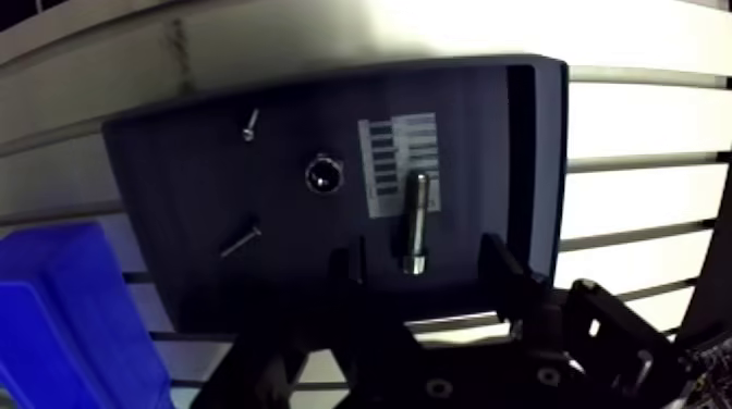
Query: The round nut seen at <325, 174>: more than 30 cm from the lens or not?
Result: No.
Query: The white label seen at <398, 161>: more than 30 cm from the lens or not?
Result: No.
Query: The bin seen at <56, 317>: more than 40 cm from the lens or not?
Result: No.
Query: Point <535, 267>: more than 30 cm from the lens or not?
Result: No.
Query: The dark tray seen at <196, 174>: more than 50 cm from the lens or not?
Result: No.
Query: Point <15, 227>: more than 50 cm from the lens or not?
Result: No.
